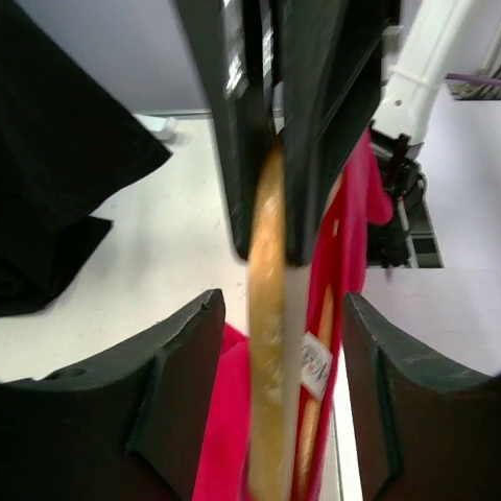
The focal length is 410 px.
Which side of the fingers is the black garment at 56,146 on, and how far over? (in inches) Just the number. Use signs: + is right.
-8.7
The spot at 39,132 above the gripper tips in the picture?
yes
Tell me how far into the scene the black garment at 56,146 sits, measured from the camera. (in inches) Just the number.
15.0
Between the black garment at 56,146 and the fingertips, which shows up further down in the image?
the fingertips
